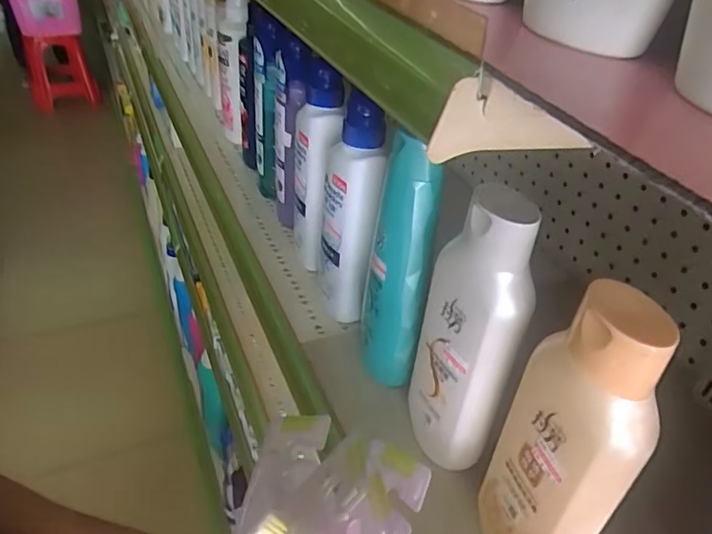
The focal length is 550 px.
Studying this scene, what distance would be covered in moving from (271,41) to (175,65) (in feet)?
2.17

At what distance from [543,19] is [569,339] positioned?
14.6cm

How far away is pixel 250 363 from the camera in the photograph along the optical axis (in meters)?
0.87

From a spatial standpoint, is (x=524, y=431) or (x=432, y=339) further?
(x=432, y=339)

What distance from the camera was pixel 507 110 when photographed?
0.637 ft

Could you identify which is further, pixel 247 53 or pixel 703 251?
pixel 247 53

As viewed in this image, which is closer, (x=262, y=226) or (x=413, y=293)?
(x=413, y=293)

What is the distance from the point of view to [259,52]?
61.4 centimetres

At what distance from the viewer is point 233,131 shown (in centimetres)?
81.1

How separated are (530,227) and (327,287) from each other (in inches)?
10.89

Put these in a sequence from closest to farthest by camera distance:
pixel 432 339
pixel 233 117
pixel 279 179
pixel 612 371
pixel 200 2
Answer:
pixel 612 371 < pixel 432 339 < pixel 279 179 < pixel 233 117 < pixel 200 2

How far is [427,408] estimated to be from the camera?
15.80 inches

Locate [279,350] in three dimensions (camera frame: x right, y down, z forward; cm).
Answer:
(-7.3, 7.9, 52.8)

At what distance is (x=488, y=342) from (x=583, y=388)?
0.270ft

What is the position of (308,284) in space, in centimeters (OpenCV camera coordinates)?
(-5.0, 1.9, 58.1)

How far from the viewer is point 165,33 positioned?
1.19 m

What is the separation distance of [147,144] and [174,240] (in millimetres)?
430

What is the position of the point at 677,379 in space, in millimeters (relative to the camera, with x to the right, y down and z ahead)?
(318, 111, 527)

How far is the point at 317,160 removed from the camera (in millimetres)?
532

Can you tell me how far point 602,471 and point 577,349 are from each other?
0.06 metres

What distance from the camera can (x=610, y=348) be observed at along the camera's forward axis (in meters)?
0.23

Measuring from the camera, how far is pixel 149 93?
1.46 metres

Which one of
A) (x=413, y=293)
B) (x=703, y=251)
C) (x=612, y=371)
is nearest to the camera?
(x=612, y=371)
